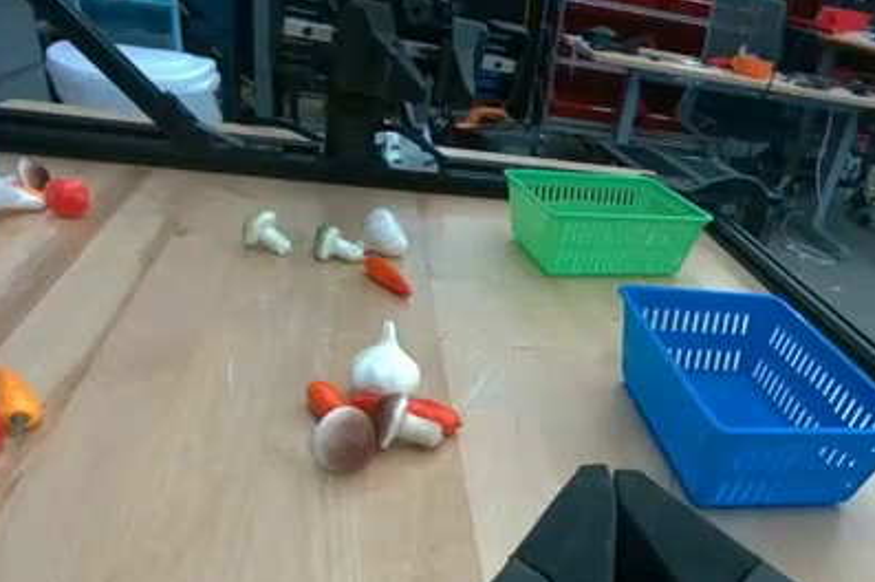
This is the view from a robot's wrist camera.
Is a rightward move of the blue basket seen at (763, 371) required to bring it in line with the stationary gripper? Answer: No.
Direction check: does moving the garlic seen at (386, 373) to the blue basket seen at (763, 371) mean going left or right in the image? Answer: right
